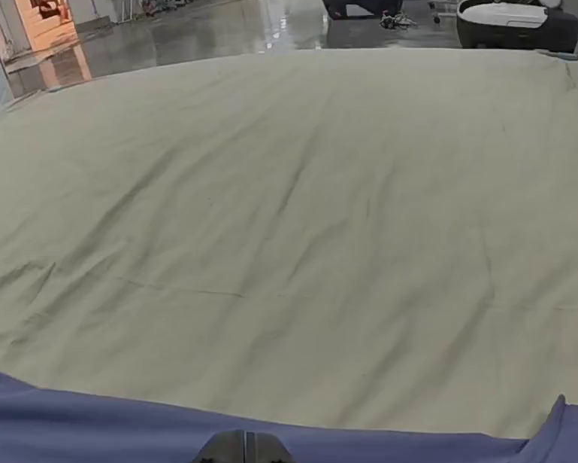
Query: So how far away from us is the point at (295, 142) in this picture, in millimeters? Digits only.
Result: 558
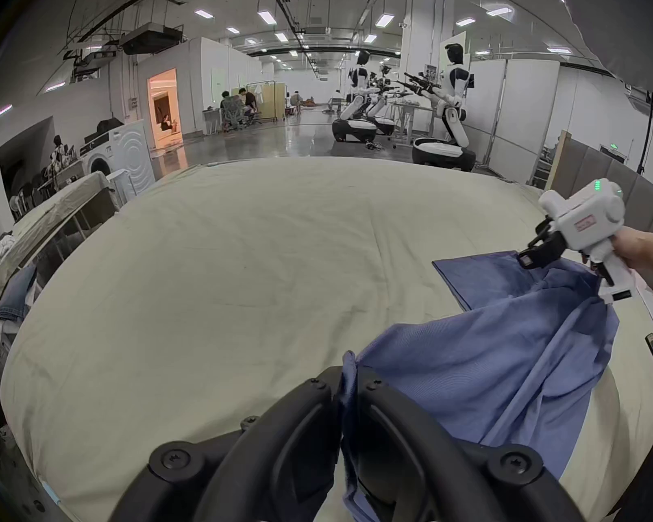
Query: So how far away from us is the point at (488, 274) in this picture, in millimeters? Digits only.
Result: 327
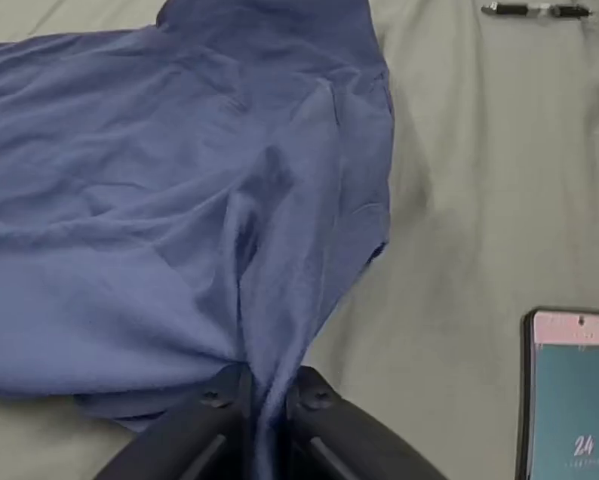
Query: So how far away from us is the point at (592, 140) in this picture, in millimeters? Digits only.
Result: 304
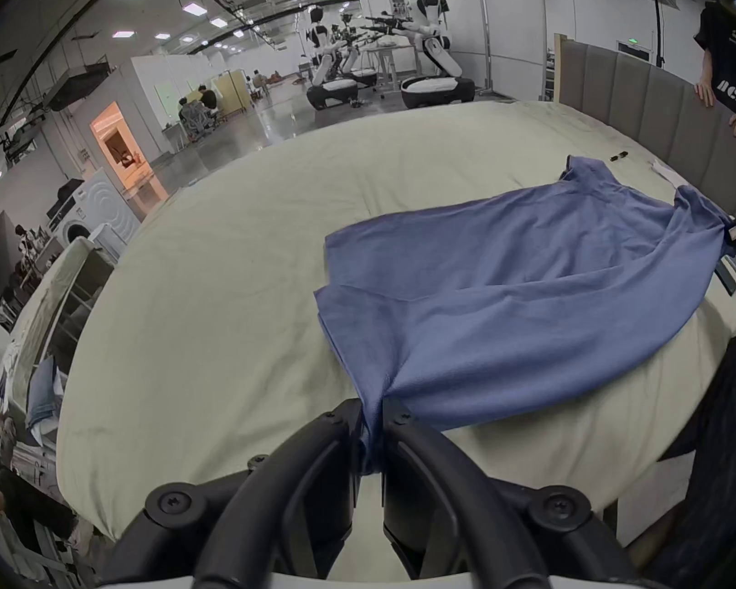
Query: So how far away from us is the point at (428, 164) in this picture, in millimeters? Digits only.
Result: 510
